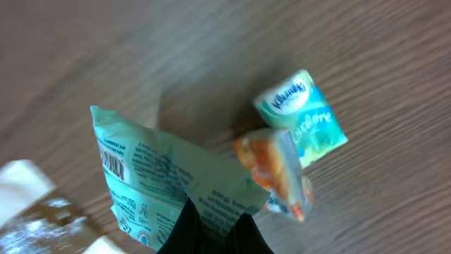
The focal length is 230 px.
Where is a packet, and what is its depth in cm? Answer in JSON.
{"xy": [292, 106], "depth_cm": 18.5}
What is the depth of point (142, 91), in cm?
21.0
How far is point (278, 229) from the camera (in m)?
0.243
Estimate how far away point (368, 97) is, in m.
0.216
